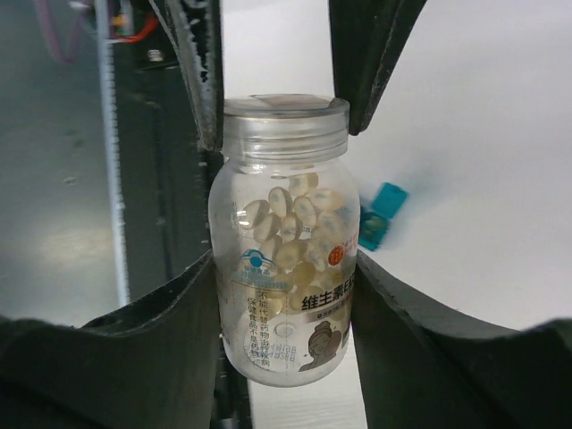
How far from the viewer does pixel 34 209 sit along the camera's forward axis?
471 millimetres

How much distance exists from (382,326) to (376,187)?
1.072ft

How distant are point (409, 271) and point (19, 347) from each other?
1.290ft

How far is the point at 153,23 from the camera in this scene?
1.478ft

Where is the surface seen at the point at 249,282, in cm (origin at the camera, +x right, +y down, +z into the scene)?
(-1.2, 2.0, 10.5)

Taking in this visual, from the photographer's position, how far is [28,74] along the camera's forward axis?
0.484m

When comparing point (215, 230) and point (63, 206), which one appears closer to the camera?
point (215, 230)

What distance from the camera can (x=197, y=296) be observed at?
0.099m

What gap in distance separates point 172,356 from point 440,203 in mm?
372

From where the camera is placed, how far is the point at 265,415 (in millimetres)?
411

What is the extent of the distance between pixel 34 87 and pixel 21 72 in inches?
1.20

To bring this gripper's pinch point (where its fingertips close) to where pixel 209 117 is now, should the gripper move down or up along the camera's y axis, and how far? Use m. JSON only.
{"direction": "up", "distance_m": 0.042}

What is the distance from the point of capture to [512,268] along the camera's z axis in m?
0.376

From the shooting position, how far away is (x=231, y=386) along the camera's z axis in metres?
0.421

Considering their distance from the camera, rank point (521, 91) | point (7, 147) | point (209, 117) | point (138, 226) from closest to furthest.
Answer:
point (209, 117) → point (521, 91) → point (138, 226) → point (7, 147)

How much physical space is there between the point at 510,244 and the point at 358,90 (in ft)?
1.189

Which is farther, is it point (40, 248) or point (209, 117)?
point (40, 248)

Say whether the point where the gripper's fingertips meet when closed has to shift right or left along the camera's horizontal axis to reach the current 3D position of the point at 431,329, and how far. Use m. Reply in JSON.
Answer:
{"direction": "right", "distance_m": 0.028}

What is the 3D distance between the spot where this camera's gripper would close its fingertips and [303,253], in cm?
4.9

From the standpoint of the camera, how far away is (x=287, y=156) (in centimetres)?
9.3

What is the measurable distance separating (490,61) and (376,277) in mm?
398

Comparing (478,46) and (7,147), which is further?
(7,147)

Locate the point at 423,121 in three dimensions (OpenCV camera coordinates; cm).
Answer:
(15.3, -11.0, 39.9)

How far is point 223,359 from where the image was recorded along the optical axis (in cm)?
42.3

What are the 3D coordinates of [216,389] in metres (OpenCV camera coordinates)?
(-0.089, 0.209, 0.421)

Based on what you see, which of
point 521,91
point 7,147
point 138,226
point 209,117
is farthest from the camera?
point 7,147

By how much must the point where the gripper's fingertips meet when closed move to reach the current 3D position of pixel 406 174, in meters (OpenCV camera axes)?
(0.134, -0.065, 0.250)
